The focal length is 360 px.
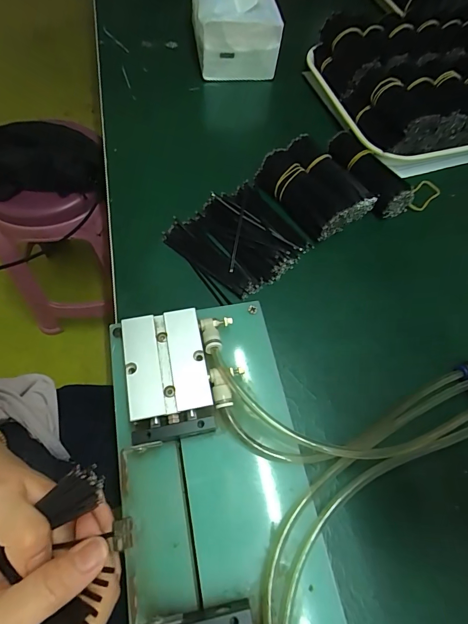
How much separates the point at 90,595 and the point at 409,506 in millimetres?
206

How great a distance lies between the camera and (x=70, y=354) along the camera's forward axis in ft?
3.422

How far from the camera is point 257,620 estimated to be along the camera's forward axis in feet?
0.668

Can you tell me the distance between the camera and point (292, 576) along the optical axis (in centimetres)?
21.6

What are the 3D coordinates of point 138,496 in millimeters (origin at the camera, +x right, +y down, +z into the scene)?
(-61, 117, 229)

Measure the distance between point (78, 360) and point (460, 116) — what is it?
1.016 m

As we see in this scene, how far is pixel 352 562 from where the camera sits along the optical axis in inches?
9.20

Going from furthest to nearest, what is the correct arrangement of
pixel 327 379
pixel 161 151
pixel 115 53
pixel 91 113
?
pixel 91 113, pixel 161 151, pixel 115 53, pixel 327 379

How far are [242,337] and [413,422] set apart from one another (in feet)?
0.461

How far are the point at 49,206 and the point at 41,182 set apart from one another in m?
0.057

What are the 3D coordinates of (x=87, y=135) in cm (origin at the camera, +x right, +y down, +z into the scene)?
(-30.7, -37.1, 75.8)

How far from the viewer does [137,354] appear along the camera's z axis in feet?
0.819

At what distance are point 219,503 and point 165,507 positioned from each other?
0.113 feet

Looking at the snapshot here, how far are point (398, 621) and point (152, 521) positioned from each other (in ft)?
0.533

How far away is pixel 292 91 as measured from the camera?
1.603 ft

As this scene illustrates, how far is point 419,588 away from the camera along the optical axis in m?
0.231

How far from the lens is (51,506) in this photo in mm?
203

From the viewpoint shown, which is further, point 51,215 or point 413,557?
point 51,215

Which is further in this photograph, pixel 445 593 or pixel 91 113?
pixel 91 113

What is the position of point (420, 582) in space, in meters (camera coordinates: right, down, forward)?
(0.120, 0.174, 0.232)

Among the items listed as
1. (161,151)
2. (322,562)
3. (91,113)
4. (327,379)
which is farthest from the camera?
(91,113)

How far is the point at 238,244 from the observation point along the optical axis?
0.332 metres

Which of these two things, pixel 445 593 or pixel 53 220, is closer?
pixel 445 593
